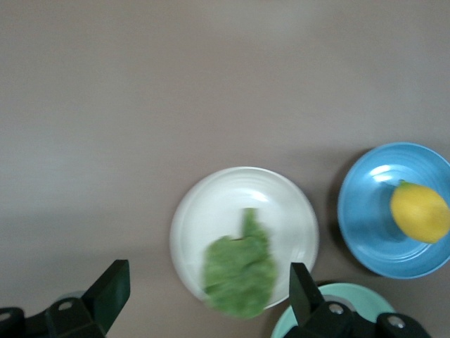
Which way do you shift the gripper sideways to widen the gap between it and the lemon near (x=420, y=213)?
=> Left
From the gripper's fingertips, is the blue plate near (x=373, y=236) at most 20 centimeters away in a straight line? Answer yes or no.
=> No
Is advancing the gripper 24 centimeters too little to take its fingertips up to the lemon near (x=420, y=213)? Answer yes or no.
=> No
